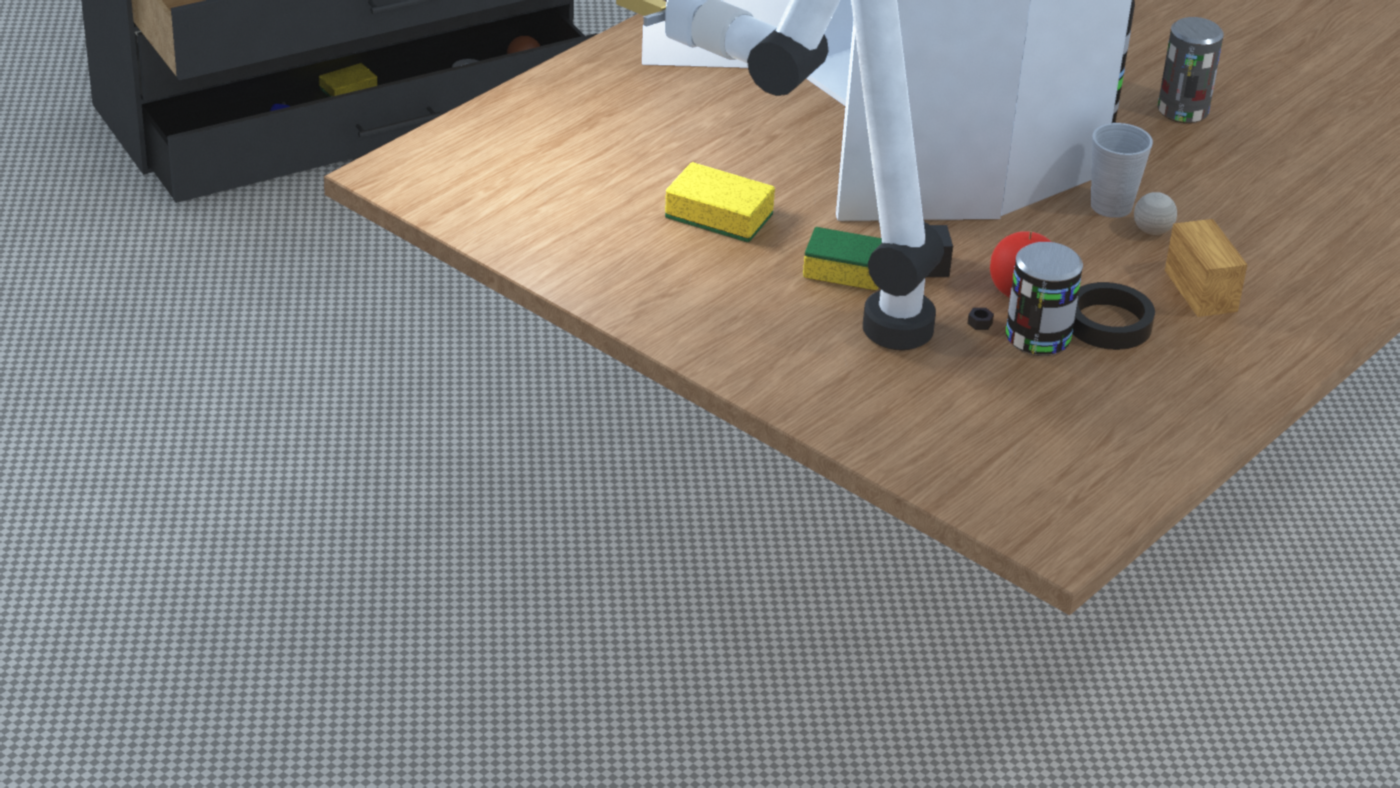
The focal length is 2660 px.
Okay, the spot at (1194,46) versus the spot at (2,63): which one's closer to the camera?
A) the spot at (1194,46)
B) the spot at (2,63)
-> A
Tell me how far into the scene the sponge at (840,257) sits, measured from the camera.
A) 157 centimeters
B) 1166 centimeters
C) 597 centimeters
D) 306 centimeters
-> D
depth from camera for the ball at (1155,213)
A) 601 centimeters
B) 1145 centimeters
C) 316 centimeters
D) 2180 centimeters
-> C
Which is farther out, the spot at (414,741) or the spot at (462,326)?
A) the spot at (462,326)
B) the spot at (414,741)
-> A
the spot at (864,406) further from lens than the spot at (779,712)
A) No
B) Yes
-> A
